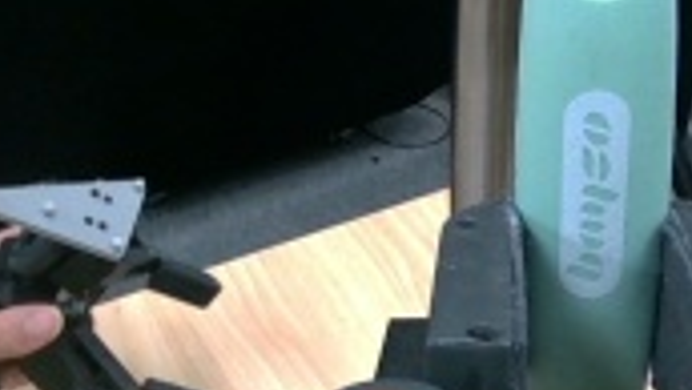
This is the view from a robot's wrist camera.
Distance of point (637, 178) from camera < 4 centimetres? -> No.
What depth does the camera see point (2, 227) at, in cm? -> 49.5 centimetres.
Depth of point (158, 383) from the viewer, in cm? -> 49.4 centimetres.
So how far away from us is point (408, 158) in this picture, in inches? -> 77.8 inches.
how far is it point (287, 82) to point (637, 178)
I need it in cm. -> 172.4 centimetres.
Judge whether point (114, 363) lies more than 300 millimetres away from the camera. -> Yes.
